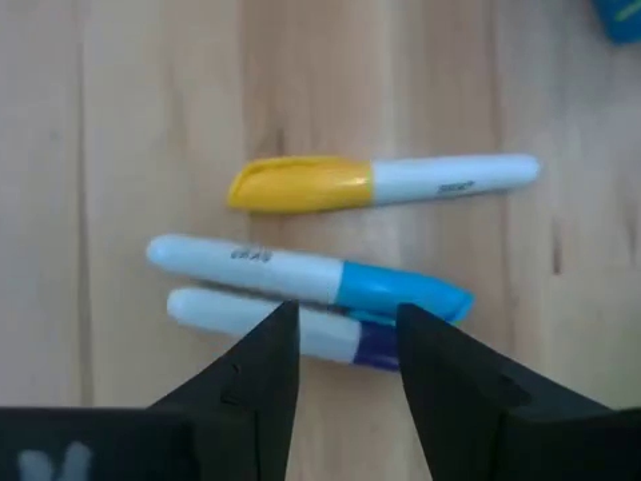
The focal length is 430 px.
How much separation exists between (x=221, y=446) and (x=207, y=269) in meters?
0.074

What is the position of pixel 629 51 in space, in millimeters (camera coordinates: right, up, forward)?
(99, 60, 140)

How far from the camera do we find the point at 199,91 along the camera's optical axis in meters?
0.121

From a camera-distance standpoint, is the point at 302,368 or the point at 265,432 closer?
the point at 265,432

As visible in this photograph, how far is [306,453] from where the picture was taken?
123 mm

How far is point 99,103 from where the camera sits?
117mm

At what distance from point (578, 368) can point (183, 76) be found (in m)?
0.147

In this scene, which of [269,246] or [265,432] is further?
[269,246]

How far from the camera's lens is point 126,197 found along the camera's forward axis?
0.118m

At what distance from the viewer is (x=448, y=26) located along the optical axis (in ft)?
0.433

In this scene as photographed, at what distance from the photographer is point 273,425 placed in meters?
0.069

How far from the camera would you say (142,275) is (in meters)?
0.118

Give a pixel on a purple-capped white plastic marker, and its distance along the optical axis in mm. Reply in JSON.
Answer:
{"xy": [330, 337], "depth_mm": 115}

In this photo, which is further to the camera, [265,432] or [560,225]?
[560,225]

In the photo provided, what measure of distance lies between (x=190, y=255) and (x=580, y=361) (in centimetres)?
12.2

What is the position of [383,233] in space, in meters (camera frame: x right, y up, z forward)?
(0.018, 0.002, 0.128)

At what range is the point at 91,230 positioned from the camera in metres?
0.116

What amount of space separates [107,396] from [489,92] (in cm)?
14.1
